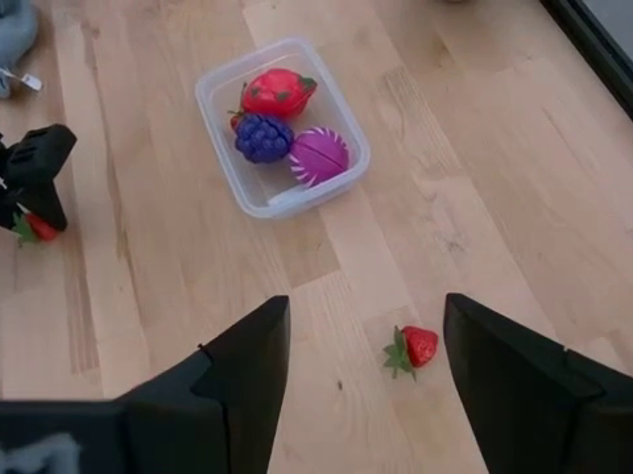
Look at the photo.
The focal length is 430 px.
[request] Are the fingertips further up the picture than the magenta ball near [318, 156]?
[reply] no
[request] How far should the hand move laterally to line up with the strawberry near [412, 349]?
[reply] right 2.2 inches
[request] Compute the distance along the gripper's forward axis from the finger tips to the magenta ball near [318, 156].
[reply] approx. 11.0 inches
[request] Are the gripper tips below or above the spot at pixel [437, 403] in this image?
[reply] above
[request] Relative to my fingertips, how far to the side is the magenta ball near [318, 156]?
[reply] left 0.7 inches
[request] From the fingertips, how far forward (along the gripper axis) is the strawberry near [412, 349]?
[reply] approx. 7.1 inches
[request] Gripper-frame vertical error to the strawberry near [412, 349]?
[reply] down 5.4 inches
